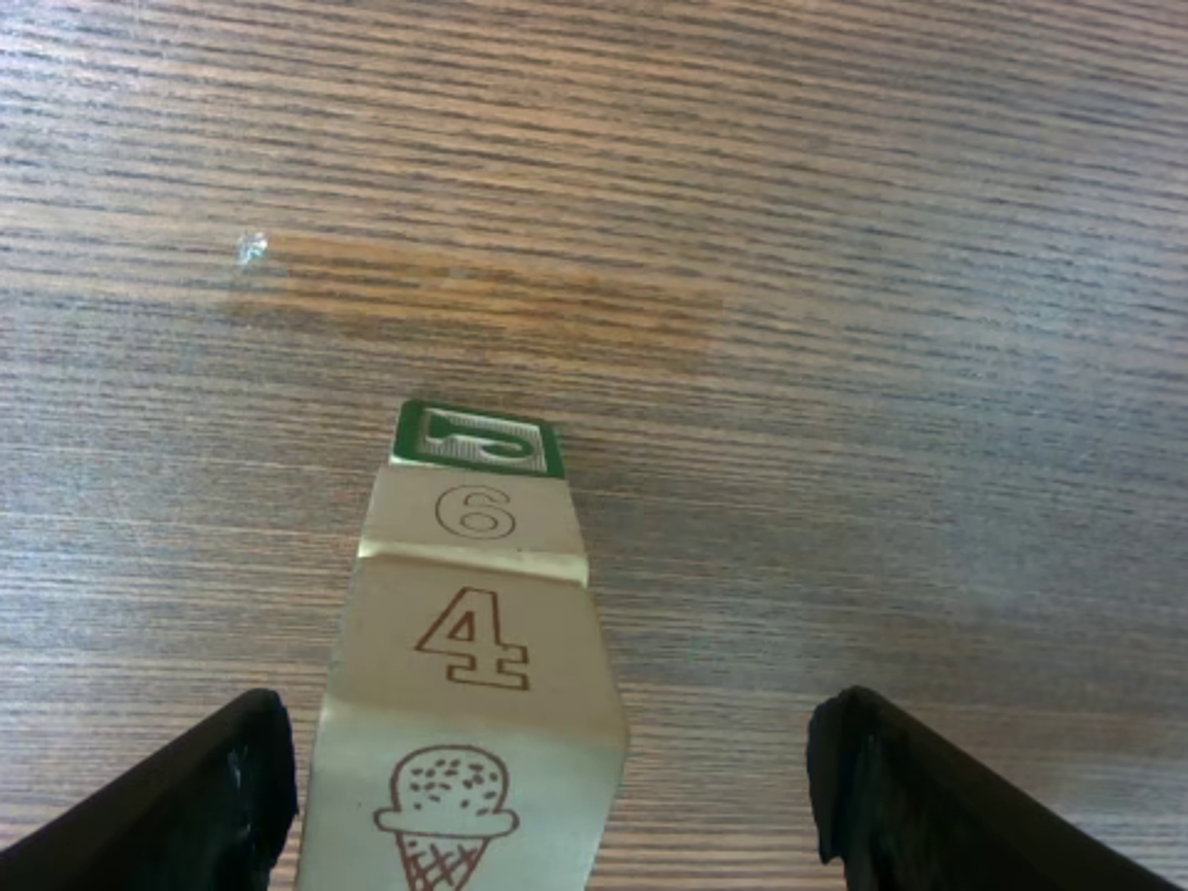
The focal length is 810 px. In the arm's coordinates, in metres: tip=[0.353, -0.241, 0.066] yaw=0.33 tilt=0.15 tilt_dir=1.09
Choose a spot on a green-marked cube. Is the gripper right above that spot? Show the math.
Green-marked cube: at (451, 436)
Where the gripper would land: (559, 732)
Offset right in the picture ≈ -0.013 m
Offset up in the picture ≈ 0.016 m
Picture right, in the arm's axes = (cos(yaw), sin(yaw)) = (cos(0.33), sin(0.33)) = (0.946, 0.324)
Picture up, in the arm's axes = (-sin(yaw), cos(yaw)) = (-0.324, 0.946)
Move = offset right × picture right + offset up × picture up = -0.013 × (0.946, 0.324) + 0.016 × (-0.324, 0.946) = (-0.017, 0.011) m
Goal = tip + move = (0.353, -0.241) + (-0.017, 0.011) = (0.336, -0.230) m
Distance to move = √((-0.017)² + 0.011²) = 0.02025 m
Lined up (within 0.02 m)? 0.02025 ≥ 0.02, so no
